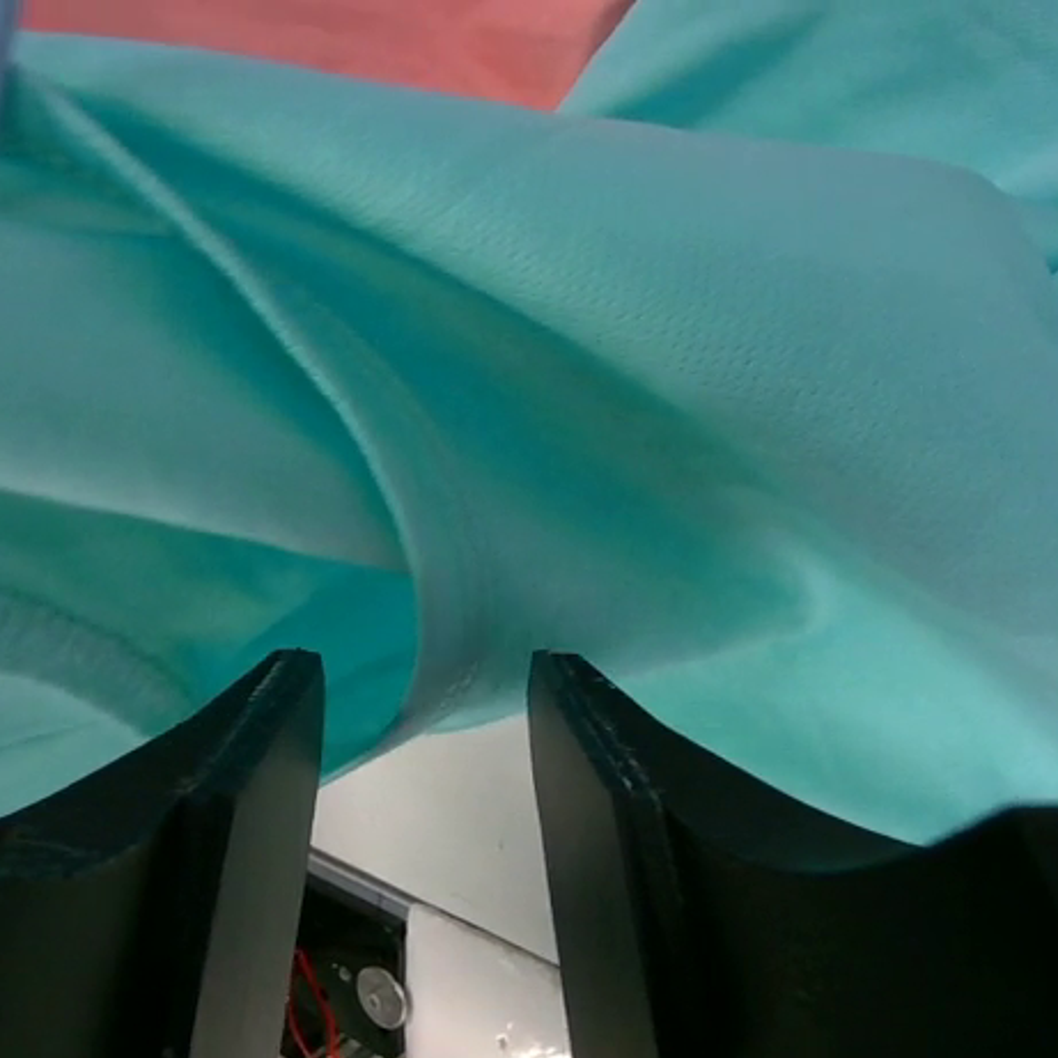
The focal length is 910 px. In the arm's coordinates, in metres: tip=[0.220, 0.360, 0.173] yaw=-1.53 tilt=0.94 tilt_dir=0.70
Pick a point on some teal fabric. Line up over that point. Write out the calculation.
Teal fabric: at (714, 395)
Where the gripper would land: (787, 544)
Error right in the image ≈ 0.036 m, ignoring height (the point only appears left of the landing spot because of the viewpoint)
Error up in the image ≈ 0.045 m
Image right, in the arm's axes = (cos(yaw), sin(yaw)) = (cos(-1.53), sin(-1.53)) = (0.041, -0.999)
Image up, in the arm's axes = (-sin(yaw), cos(yaw)) = (0.999, 0.041)
Move = error right × image right + error up × image up = 0.036 × (0.041, -0.999) + 0.045 × (0.999, 0.041) = (0.046, -0.034) m
Goal = tip + move = (0.220, 0.360) + (0.046, -0.034) = (0.266, 0.326) m
Distance to move = √(0.046² + (-0.034)²) = 0.057 m
Lined up already (within 0.02 m)? 0.057 ≥ 0.02, so no
